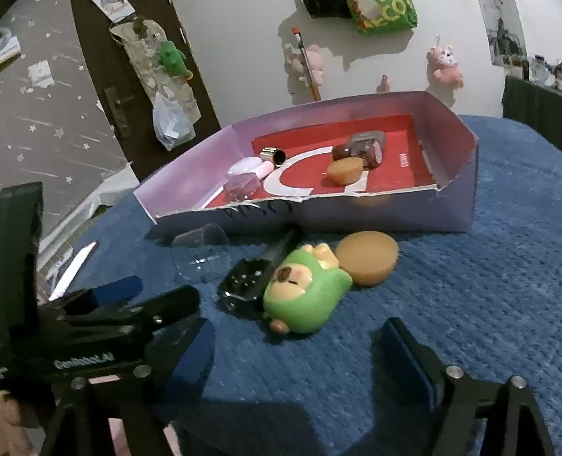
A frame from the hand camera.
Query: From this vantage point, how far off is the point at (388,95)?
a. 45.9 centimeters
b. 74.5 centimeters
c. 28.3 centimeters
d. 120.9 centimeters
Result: c. 28.3 centimeters
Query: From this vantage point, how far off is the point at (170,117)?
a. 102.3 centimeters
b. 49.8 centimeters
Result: a. 102.3 centimeters
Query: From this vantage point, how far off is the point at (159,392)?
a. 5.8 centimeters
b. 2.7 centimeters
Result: a. 5.8 centimeters
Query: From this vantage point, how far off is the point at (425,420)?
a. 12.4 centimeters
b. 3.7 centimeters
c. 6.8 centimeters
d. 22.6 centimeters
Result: c. 6.8 centimeters
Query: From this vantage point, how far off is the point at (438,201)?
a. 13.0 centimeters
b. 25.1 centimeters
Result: a. 13.0 centimeters
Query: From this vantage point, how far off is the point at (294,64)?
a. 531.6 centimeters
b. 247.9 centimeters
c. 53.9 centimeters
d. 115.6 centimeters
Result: d. 115.6 centimeters
